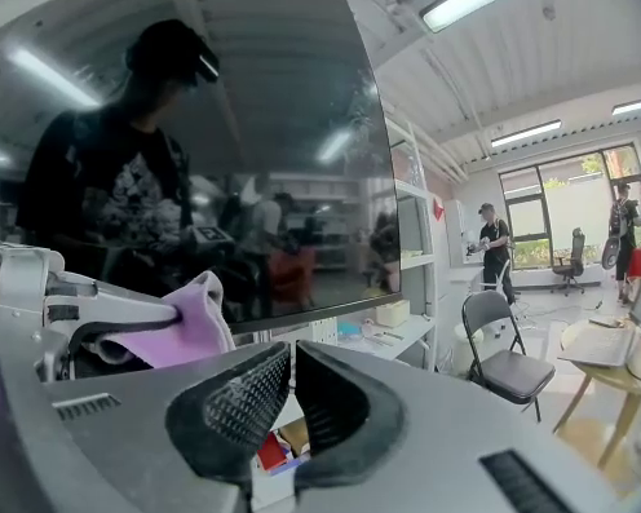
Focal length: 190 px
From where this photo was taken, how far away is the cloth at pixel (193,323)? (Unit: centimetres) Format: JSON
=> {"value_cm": 14.8}
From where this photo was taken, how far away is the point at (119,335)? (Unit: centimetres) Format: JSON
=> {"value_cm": 9.6}
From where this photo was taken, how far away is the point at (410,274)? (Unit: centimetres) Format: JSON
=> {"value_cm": 139.1}
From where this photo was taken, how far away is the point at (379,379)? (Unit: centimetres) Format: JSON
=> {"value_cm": 7.0}
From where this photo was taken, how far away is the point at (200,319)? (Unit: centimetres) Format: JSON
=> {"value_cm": 15.0}
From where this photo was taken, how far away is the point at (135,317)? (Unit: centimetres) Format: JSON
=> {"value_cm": 10.4}
